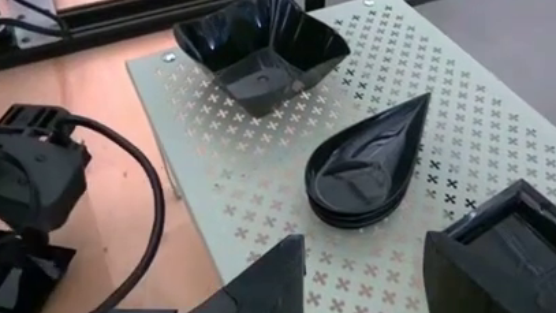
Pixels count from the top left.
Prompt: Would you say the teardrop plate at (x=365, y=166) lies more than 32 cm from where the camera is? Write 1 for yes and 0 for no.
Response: 0

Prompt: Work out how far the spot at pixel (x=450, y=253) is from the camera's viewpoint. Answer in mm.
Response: 87

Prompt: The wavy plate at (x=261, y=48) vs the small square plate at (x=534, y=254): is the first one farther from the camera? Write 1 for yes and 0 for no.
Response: 1

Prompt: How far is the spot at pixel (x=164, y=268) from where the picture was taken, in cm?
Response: 38.1

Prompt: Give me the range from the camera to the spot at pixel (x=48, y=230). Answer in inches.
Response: 11.8

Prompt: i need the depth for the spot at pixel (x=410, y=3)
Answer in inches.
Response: 89.5

